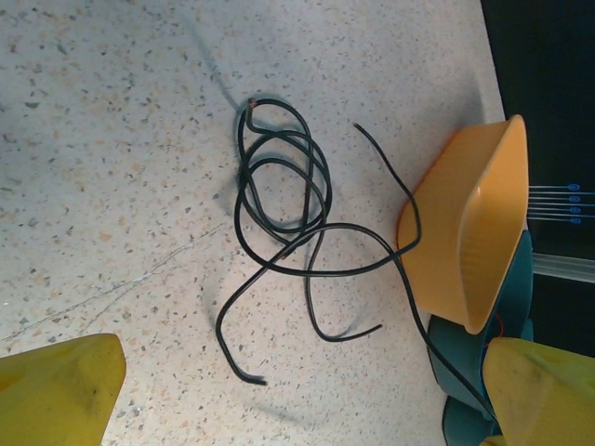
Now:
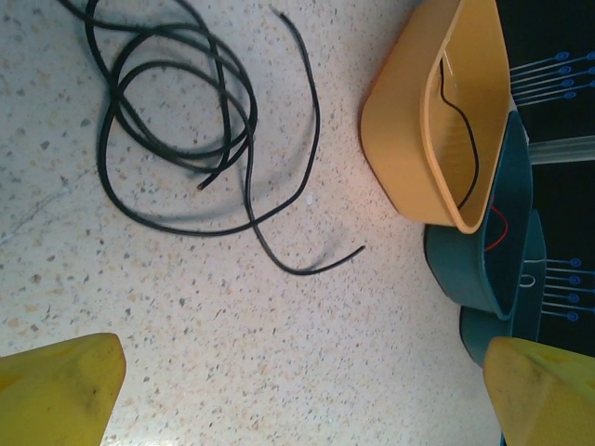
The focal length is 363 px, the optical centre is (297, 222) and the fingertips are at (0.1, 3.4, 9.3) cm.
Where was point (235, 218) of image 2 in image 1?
[293, 285]
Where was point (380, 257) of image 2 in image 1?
[391, 337]
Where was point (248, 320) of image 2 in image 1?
[282, 372]
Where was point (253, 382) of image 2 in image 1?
[272, 428]
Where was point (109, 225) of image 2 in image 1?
[210, 276]
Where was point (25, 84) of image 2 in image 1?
[189, 164]
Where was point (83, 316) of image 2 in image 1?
[175, 345]
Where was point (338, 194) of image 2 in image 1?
[371, 277]
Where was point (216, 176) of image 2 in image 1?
[289, 247]
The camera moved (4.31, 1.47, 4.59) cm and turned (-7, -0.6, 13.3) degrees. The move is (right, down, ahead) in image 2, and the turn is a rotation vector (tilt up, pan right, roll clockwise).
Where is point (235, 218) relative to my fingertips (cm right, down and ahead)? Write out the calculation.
In image 1: (293, 285)
Lens distortion: small
Corrected for the turn = (293, 285) rotated by (7, 0.6, -13.3) degrees = (306, 239)
Disparity in x = 306 - 235 = 71 px
Pixels from centre = 306 - 297 = 9 px
Depth = (focal length * move right - pixels from centre * move ahead) / disparity = (363 * 4.31 - 9 * 4.59) / 71 = (1564.53 - 41.31) / 71 = 1523.22 / 71 = 21.5 cm
Right of the camera = (x - centre x) * depth / focal length = (235 - 297) * 21.5 / 363 = -3.7 cm
Down from the camera = (y - centre y) * depth / focal length = (218 - 222) * 21.5 / 363 = -0.2 cm
From the fingertips = (right, down, depth) - fingertips = (-3.7, -0.2, 21.5) - (0.1, 3.4, 9.3) = (-3.8, -3.6, 12.2) cm
If I closed now, would that point be between the fingertips? no
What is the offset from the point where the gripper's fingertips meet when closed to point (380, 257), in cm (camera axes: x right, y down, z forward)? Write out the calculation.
In image 1: (391, 337)
Lens distortion: small
Corrected for the turn = (391, 337) rotated by (7, 0.6, -13.3) degrees = (411, 266)
Disparity in x = 411 - 380 = 31 px
Pixels from centre = 411 - 297 = 114 px
Depth = (focal length * move right - pixels from centre * move ahead) / disparity = (363 * 4.31 - 114 * 4.59) / 31 = (1564.53 - 523.26) / 31 = 1041.27 / 31 = 33.6 cm
Right of the camera = (x - centre x) * depth / focal length = (380 - 297) * 33.6 / 363 = 7.7 cm
Down from the camera = (y - centre y) * depth / focal length = (257 - 222) * 33.6 / 363 = 3.2 cm
From the fingertips = (right, down, depth) - fingertips = (7.7, 3.2, 33.6) - (0.1, 3.4, 9.3) = (7.6, -0.2, 24.3) cm
If I closed now, would that point be between the fingertips? no
